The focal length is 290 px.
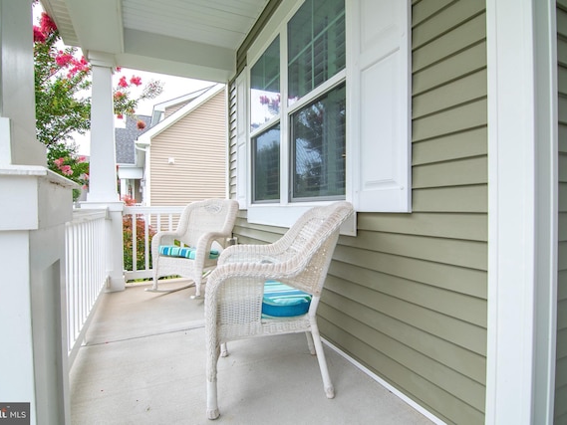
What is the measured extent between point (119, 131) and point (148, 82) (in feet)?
26.7

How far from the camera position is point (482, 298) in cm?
113

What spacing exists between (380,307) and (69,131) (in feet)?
12.5

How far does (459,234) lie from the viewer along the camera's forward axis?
1207 millimetres

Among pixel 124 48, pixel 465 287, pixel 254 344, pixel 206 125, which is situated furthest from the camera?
pixel 206 125

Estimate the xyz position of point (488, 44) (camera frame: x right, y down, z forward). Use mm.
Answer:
(745, -611, 1076)

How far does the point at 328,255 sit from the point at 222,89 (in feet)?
27.7

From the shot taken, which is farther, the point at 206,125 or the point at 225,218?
the point at 206,125

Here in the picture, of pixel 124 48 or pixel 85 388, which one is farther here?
pixel 124 48

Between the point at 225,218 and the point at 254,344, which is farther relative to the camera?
the point at 225,218

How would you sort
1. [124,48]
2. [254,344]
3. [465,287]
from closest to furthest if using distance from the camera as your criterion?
1. [465,287]
2. [254,344]
3. [124,48]

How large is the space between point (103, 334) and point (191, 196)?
265 inches

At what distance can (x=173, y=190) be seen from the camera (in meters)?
8.42

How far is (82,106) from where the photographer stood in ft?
11.4

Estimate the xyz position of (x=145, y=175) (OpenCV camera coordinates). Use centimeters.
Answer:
(-424, -114, 902)

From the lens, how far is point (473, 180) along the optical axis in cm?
116

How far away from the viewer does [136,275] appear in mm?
3848

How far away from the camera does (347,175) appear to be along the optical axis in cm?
180

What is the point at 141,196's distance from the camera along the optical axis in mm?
11249

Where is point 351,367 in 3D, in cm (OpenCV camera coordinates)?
(41, 94, 178)

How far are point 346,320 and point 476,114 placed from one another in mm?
1371

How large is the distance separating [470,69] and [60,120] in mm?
3963

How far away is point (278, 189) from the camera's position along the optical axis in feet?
9.66
